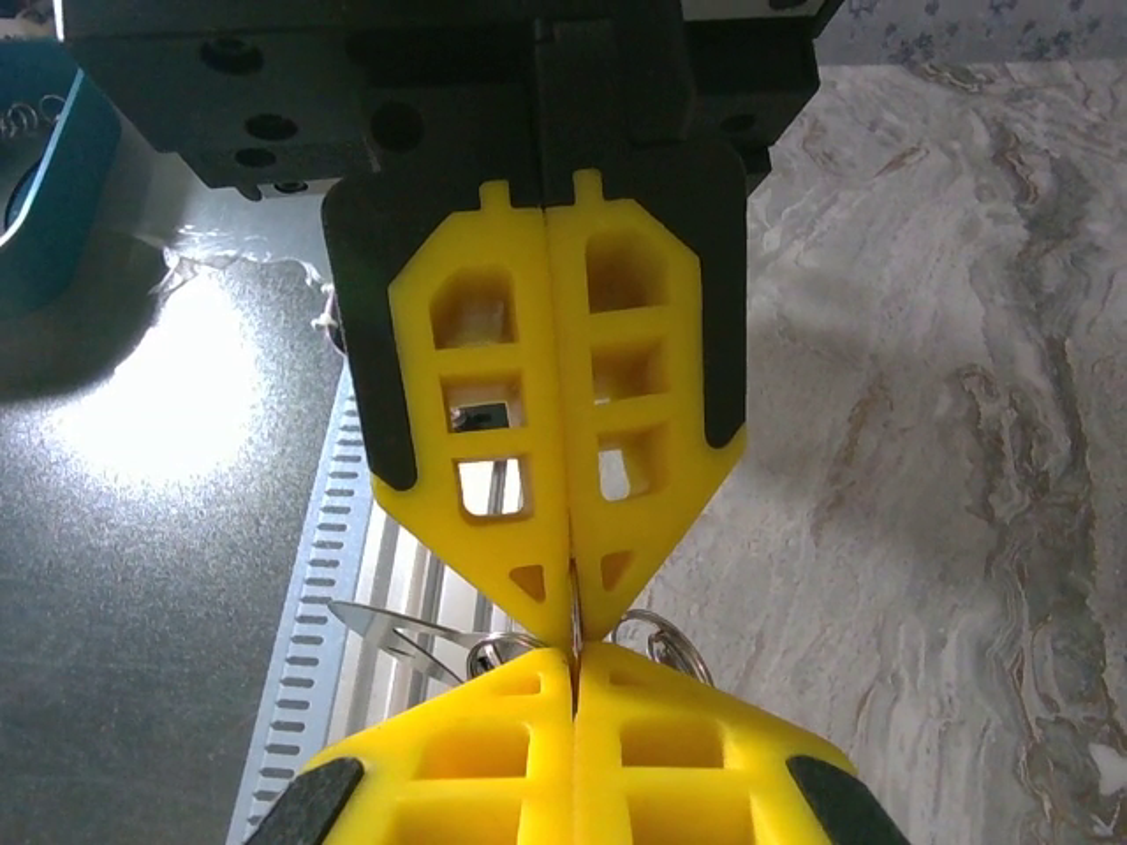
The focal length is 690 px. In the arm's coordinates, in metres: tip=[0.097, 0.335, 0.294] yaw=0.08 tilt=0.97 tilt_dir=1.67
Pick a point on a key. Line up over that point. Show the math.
Key: pixel (379, 624)
Going straight down, the gripper lands at: (593, 782)
Error right in the image: about -0.113 m
Error up in the image: about 0.077 m
Image right, in the arm's axes = (cos(yaw), sin(yaw)) = (cos(0.08), sin(0.08)) = (0.997, 0.080)
Image up, in the arm's axes = (-sin(yaw), cos(yaw)) = (-0.080, 0.997)
Move = error right * image right + error up * image up = -0.113 * (0.997, 0.080) + 0.077 * (-0.080, 0.997) = (-0.119, 0.068) m
Goal = tip + move = (0.097, 0.335) + (-0.119, 0.068) = (-0.022, 0.403) m
Length of the move = sqrt((-0.119)^2 + 0.068^2) = 0.137 m
Lined up already (within 0.02 m)? 0.137 >= 0.02, so no
